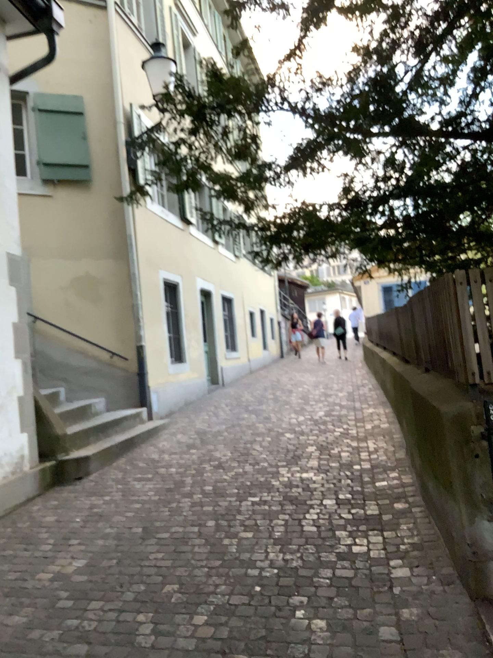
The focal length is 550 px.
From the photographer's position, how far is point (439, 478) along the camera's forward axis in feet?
9.46

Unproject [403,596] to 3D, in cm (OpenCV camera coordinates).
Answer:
(77, 134, 269)

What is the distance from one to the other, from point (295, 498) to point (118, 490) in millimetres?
1511

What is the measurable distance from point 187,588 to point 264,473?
6.60 feet

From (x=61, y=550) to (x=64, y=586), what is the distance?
50 centimetres

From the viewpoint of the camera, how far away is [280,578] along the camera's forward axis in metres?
3.00

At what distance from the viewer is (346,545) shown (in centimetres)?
333

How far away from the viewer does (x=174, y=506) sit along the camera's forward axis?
13.8 feet

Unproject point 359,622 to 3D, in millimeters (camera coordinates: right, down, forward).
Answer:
(527, 1384, 2539)

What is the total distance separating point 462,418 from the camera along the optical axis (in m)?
2.68

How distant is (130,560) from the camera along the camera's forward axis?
3346 millimetres

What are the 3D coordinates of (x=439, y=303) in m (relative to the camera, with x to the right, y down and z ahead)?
(1.05, -0.10, 2.99)

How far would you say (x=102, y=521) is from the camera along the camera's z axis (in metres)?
3.98

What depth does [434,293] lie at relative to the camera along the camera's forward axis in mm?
2980

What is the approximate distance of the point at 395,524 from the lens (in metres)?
3.53
